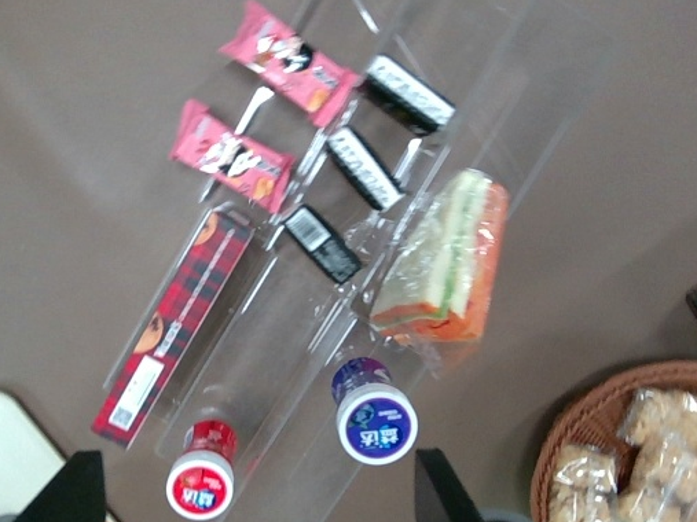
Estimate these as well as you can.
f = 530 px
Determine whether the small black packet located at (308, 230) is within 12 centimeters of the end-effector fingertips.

Nope

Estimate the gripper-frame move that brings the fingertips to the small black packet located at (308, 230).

1.7 centimeters to the right, 5.2 centimeters up, 28.2 centimeters forward

